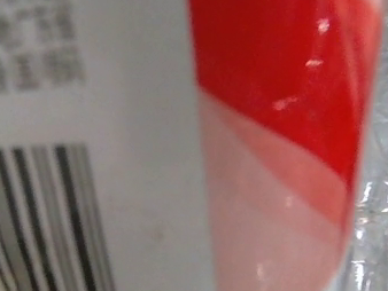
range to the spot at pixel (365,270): 31.2 centimetres
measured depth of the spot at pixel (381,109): 38.1 centimetres
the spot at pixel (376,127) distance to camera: 37.1 centimetres
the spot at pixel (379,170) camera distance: 35.4 centimetres
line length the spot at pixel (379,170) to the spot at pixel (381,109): 5.6 centimetres
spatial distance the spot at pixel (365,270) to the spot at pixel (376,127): 11.8 centimetres
